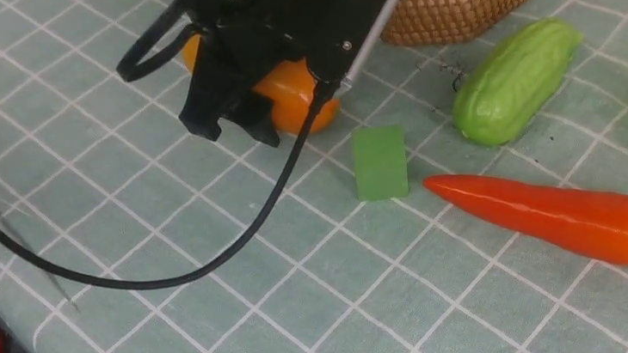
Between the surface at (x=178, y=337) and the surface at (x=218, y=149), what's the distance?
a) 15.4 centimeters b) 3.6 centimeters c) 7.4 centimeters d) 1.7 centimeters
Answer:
a
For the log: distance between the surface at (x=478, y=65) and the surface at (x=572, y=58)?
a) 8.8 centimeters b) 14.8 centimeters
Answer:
a
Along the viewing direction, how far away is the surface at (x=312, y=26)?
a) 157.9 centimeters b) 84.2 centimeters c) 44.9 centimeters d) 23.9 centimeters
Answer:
c
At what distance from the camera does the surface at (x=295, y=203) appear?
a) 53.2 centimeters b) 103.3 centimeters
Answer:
a
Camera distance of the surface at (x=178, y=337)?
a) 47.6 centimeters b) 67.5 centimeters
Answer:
a
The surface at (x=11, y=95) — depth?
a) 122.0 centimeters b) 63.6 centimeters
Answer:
b
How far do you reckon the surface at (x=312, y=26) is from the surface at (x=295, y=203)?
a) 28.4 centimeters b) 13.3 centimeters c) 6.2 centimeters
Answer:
b
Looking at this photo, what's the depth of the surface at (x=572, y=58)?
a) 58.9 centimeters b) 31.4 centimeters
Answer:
a
